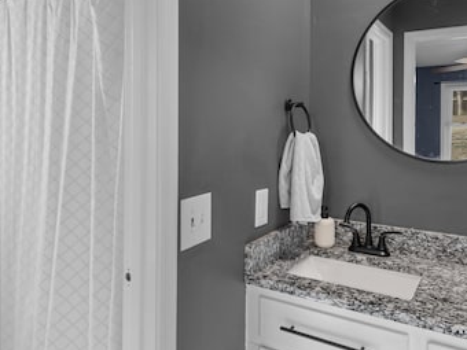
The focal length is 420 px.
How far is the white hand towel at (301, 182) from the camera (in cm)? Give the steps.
Opposite edges: (301, 131), (301, 223)
Physical size ~ 35.7 cm
Size in the image = 223 - 131 = 92 px
Depth = focal length * physical size / size in the image = 420 * 35.7 / 92 = 163.0 cm
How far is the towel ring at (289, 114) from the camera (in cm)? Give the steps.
Opposite edges: (288, 98), (296, 132)
Physical size ~ 14.0 cm
Size in the image = sqrt((296 - 288)**2 + (132 - 98)**2) = 35 px
Depth = focal length * physical size / size in the image = 420 * 14.0 / 35 = 168.0 cm
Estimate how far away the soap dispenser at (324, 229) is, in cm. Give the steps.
Opposite edges: (324, 205), (324, 248)
Physical size ~ 17.5 cm
Size in the image = 248 - 205 = 43 px
Depth = focal length * physical size / size in the image = 420 * 17.5 / 43 = 170.9 cm
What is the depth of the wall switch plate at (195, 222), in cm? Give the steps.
Opposite edges: (195, 195), (195, 246)
Physical size ~ 14.2 cm
Size in the image = 246 - 195 = 51 px
Depth = focal length * physical size / size in the image = 420 * 14.2 / 51 = 116.9 cm
